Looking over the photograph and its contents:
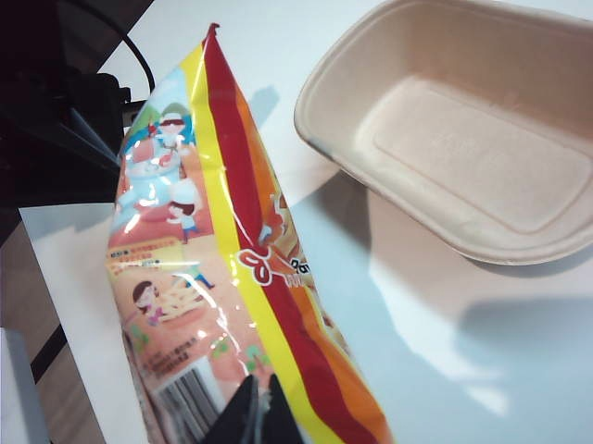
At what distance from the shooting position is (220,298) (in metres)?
0.099

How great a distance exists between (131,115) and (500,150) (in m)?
0.213

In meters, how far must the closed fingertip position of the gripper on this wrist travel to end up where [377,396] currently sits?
0.125

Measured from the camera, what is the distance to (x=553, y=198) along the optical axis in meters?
0.197

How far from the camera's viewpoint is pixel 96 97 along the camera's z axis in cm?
22.8

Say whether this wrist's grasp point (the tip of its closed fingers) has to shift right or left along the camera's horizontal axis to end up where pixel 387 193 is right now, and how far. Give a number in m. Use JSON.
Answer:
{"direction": "right", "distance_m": 0.049}

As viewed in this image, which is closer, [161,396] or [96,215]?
[161,396]

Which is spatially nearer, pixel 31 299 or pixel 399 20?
pixel 399 20

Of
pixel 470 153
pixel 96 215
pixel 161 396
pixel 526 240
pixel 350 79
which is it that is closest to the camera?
pixel 161 396

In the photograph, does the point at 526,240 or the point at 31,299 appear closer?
the point at 526,240

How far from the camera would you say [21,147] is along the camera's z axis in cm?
19.0

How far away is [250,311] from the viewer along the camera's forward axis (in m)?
0.098

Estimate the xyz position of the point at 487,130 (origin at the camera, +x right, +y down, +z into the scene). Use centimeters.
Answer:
(10.2, -4.9, 23.2)

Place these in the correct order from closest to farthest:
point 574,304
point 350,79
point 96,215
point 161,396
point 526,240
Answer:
point 161,396 → point 574,304 → point 526,240 → point 350,79 → point 96,215

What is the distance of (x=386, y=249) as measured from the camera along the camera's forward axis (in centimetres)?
23.5

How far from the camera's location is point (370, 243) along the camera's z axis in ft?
0.797

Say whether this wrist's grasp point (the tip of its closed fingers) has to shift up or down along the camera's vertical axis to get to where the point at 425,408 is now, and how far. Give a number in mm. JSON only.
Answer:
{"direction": "down", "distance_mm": 47}

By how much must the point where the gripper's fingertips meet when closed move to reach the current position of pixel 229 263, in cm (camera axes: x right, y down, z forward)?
(-0.9, -2.7, 0.8)

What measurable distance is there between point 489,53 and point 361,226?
11.5 cm

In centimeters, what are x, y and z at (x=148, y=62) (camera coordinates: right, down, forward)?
(-19.7, -20.4, 54.5)

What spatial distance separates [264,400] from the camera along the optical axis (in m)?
0.086

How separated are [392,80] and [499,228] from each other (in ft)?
0.400

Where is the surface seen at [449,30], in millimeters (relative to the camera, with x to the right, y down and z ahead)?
(83, -106, 236)

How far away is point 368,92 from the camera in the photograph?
270 millimetres

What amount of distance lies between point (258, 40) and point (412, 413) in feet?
1.185

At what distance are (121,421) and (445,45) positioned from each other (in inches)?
12.46

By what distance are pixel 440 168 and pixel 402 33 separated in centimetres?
8.7
